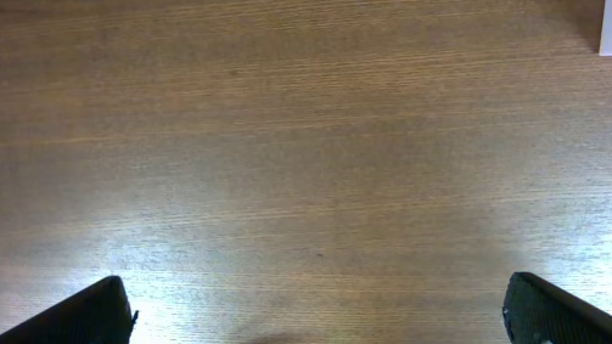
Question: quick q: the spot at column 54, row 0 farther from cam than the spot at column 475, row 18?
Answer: Yep

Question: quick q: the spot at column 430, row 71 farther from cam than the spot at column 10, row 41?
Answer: Nope

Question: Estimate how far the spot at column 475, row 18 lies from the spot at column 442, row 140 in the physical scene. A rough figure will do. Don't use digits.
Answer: Nine centimetres

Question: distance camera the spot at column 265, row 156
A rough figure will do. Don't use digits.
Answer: Thirty-one centimetres

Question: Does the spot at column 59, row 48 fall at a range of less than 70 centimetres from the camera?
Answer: Yep

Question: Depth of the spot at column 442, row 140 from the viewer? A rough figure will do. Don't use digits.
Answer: Twenty-nine centimetres

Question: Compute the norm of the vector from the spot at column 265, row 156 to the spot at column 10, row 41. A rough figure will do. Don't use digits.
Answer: Twenty-three centimetres

